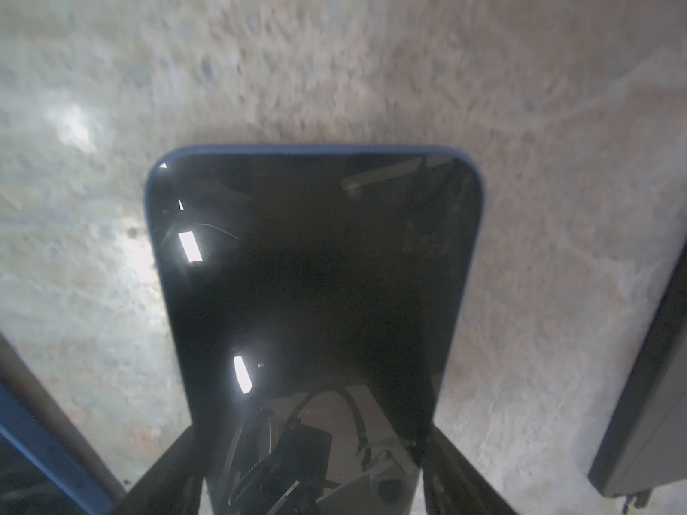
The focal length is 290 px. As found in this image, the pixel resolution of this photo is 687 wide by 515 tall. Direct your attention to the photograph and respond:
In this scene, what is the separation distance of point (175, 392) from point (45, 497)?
54mm

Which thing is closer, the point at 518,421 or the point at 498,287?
the point at 498,287

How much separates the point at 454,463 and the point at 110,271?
0.095 metres

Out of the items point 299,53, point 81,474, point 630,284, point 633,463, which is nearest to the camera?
point 299,53

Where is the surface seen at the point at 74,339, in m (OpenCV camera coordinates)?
(-0.070, 0.020, 0.066)

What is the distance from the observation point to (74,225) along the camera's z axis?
0.058 metres

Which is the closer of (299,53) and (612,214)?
(299,53)

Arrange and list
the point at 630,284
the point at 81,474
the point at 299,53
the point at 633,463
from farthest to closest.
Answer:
the point at 633,463 → the point at 630,284 → the point at 81,474 → the point at 299,53

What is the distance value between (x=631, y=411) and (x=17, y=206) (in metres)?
0.209

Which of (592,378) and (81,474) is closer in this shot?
(81,474)

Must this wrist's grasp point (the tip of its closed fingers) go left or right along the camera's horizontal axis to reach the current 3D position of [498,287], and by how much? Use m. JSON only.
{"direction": "right", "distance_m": 0.056}

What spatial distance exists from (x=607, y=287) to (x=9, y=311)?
168 mm

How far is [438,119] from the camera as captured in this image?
6.8cm

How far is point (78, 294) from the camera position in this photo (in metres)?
0.063

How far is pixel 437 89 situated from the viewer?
6.5cm

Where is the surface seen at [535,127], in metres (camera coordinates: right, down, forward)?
(0.044, -0.028, 0.074)

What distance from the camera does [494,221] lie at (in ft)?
0.267

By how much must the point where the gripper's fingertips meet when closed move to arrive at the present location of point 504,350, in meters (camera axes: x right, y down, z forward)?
(0.063, -0.025, 0.009)

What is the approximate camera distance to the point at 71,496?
0.080 m

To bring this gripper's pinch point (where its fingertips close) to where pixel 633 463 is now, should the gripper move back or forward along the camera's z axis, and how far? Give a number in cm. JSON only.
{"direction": "forward", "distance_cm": 5.3}

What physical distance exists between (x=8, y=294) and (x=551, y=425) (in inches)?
7.33

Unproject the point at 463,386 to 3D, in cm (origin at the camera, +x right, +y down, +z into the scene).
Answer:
(4.2, 4.3, 10.5)

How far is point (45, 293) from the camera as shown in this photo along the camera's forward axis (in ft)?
0.200

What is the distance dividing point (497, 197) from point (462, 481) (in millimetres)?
65

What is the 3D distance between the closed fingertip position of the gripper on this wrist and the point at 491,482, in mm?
98

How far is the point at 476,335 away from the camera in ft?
0.316

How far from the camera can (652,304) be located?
0.108 metres
